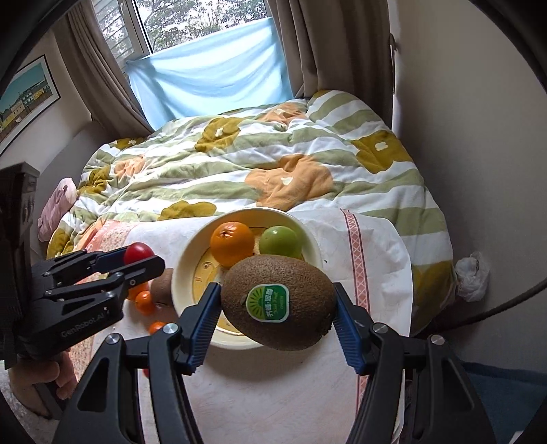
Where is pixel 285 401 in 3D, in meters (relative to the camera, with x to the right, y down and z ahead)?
(0.014, 0.188, 0.179)

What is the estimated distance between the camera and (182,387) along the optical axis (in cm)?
4.8

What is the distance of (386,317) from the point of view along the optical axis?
0.210 metres

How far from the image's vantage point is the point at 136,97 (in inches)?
41.91

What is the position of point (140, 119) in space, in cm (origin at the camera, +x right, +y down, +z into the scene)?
(-101.1, -86.7, 117.3)

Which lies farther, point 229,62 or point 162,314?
point 229,62

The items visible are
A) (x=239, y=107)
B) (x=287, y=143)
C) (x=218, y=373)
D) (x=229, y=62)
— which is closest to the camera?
(x=218, y=373)

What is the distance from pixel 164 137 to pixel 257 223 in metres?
1.160

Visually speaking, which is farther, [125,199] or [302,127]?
[125,199]

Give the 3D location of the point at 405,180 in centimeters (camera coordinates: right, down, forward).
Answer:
(37.2, -15.0, 49.4)

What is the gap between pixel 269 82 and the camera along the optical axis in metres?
1.108

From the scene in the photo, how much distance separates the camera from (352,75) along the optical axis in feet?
2.719

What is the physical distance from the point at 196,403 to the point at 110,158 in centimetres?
146.9

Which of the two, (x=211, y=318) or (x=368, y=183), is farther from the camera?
(x=368, y=183)

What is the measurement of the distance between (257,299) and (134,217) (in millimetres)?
875

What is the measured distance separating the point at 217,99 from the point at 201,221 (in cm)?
125.9

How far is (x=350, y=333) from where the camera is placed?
7.6 cm

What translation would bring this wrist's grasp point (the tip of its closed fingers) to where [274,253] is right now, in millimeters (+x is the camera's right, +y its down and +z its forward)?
(0, -14, 114)

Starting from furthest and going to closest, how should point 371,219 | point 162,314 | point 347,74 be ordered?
point 347,74, point 371,219, point 162,314

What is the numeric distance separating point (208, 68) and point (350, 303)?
154.5cm

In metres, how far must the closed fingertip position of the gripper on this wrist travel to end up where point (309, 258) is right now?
0.134

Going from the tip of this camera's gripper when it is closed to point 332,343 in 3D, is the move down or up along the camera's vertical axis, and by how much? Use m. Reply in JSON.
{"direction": "down", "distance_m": 0.089}

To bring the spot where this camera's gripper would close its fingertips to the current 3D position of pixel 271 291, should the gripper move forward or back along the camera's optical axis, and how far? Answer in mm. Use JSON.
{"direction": "back", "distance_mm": 39}

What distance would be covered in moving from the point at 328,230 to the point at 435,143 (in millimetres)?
807

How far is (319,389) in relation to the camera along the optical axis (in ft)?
0.595

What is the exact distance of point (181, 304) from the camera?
0.242m

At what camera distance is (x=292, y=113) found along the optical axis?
0.919 m
